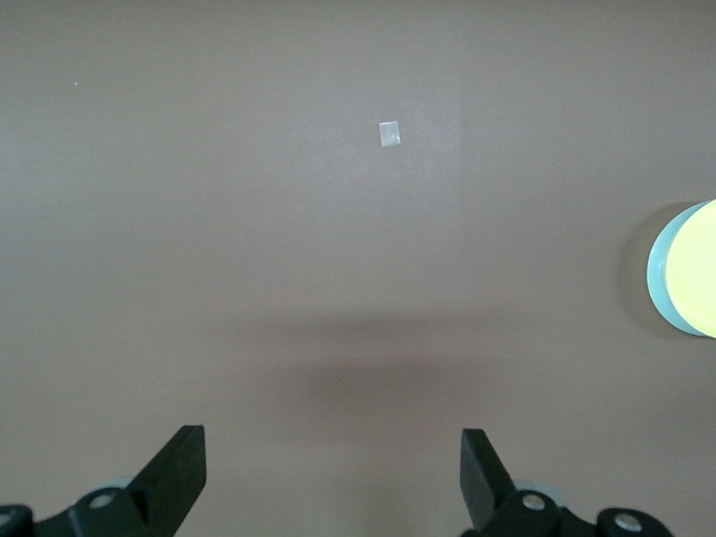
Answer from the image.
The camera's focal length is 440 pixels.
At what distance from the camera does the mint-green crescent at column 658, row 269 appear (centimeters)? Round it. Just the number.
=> 55
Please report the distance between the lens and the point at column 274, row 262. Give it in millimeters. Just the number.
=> 587
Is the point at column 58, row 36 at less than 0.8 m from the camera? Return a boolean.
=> true
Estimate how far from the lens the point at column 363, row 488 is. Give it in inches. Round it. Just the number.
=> 25
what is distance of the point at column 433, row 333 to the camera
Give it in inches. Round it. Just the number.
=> 23
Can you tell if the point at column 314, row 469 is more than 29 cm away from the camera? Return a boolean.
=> true
